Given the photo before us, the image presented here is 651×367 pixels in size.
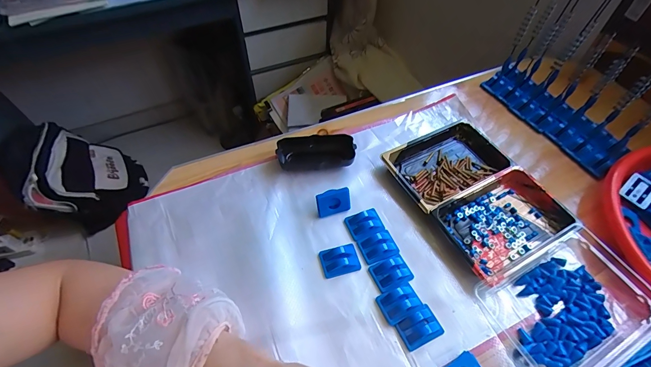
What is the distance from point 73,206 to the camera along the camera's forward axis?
117.6 cm

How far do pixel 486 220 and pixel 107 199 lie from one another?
1.313m

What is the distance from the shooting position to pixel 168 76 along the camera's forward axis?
132.9cm

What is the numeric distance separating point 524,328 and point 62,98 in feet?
5.364

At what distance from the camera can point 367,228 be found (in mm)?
415

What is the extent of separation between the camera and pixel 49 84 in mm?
1191

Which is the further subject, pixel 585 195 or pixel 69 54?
pixel 69 54

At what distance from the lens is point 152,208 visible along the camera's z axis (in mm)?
438

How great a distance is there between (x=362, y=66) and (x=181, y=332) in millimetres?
1091

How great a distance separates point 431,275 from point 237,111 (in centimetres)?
131.6

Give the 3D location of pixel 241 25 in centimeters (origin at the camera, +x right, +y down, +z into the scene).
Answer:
(-27.0, -50.6, 106.6)

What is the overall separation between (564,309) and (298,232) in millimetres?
314

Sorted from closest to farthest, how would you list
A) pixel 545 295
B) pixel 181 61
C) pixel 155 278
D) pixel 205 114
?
pixel 155 278 < pixel 545 295 < pixel 181 61 < pixel 205 114

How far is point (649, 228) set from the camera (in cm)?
43.1

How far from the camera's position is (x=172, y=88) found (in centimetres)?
142.8

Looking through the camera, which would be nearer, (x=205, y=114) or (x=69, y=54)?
(x=69, y=54)

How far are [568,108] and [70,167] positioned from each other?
1471mm

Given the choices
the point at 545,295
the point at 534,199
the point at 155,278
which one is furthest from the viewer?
the point at 534,199

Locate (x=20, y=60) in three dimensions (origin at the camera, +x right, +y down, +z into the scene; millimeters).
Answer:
(-906, -364, 983)

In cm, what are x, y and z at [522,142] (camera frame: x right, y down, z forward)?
(33.5, -6.9, 56.4)

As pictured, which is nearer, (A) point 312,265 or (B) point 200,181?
(A) point 312,265

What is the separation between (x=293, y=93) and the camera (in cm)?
120.9

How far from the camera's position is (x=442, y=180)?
18.46 inches
